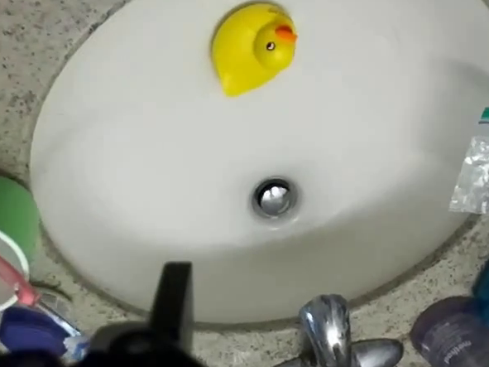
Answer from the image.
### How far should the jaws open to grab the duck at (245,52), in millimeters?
67 mm

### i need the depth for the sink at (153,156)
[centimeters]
51.1 cm

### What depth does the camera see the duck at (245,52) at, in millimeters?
469 mm

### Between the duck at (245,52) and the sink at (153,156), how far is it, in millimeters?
116 mm

